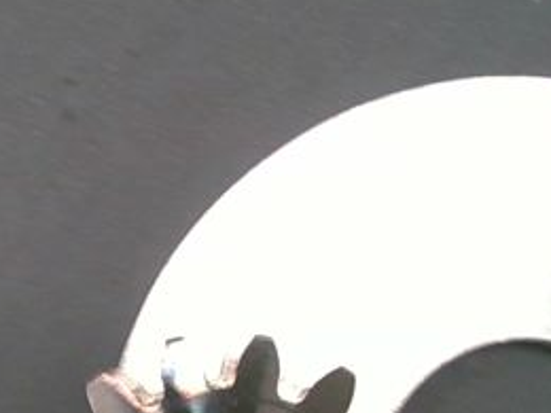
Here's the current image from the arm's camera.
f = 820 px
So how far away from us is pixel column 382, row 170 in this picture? approx. 13.6 centimetres
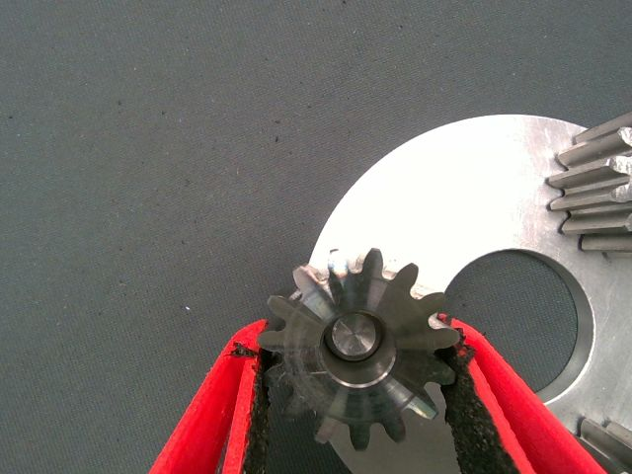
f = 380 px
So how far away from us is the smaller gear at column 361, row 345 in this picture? approx. 8.0 centimetres
